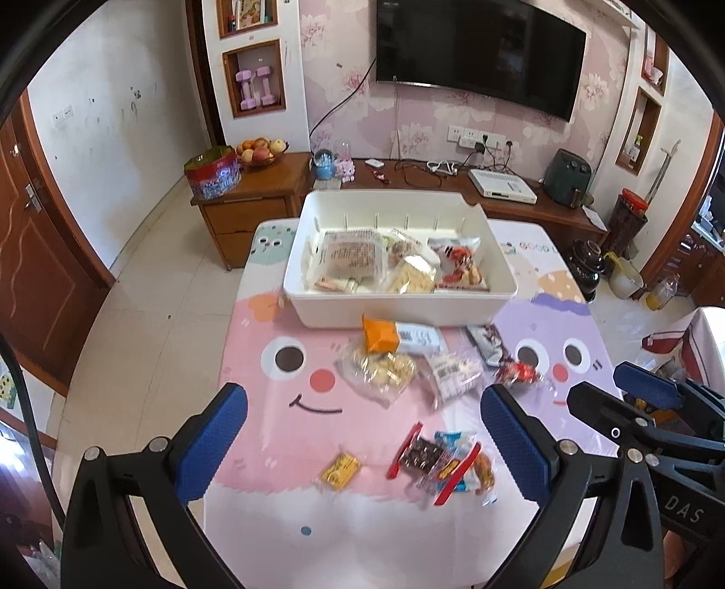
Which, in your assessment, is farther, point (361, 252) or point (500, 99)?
point (500, 99)

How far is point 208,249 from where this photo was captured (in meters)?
1.510

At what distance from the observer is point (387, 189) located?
3.878 feet

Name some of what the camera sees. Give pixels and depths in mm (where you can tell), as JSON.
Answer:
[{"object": "tv", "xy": [480, 50]}, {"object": "wooden cabinet", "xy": [253, 204], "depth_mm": 1045}]

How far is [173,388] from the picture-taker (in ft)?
3.249

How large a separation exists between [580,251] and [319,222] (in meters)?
1.328

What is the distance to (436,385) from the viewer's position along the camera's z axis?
1.028 ft

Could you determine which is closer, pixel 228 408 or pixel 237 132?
pixel 228 408

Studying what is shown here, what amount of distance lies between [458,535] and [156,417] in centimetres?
122.5

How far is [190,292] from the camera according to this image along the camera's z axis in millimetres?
1314

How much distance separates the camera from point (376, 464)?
11.43 inches

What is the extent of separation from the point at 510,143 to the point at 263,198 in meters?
1.335

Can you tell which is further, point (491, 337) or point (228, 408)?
point (491, 337)

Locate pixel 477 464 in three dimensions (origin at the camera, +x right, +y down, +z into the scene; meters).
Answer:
(0.139, 0.186, 0.272)

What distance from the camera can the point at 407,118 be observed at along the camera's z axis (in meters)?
1.173

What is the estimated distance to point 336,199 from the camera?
48.2cm

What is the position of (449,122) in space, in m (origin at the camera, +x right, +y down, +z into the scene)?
(0.461, -0.960, 1.160)

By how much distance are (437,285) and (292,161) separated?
42.46 inches
